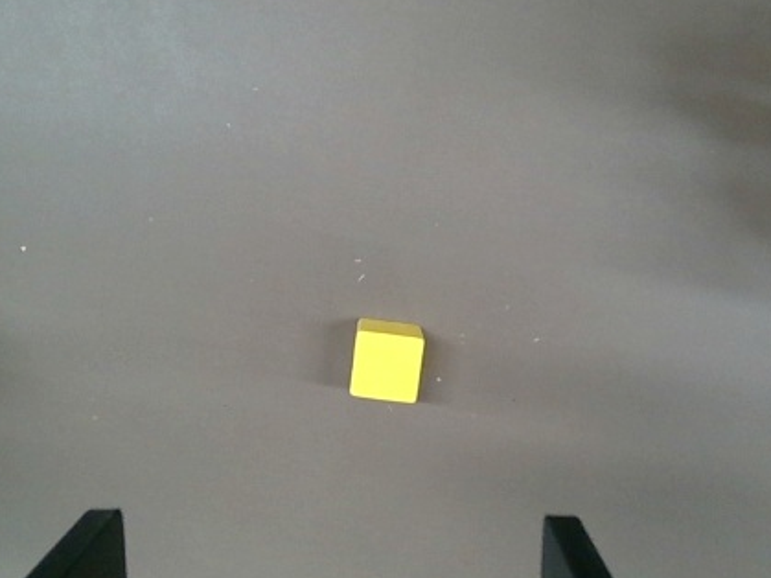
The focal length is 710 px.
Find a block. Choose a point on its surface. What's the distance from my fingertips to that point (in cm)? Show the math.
Where the fingertips would meet: pixel (340, 532), depth ≈ 16.4 cm
Block: pixel (387, 359), depth ≈ 52.6 cm
Ahead = object depth − fingertip depth = 52.6 − 16.4 = 36.2 cm
Right of the fingertips ≈ 1.1 cm
Down from the fingertips ≈ 0.4 cm
Distance = √(ahead² + right² + down²) = √(36.2² + 1.1² + 0.4²) = 36.2 cm
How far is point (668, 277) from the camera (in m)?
0.562
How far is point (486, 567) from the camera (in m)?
0.599
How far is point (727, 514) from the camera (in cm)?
58.9
